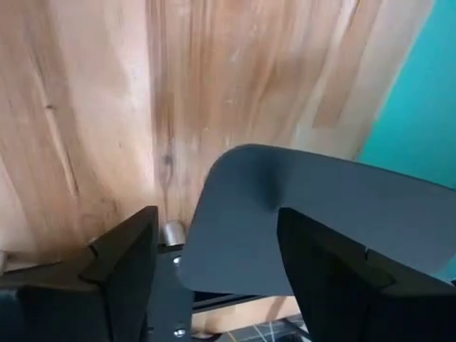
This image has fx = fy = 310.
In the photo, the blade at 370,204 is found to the right of the gripper.
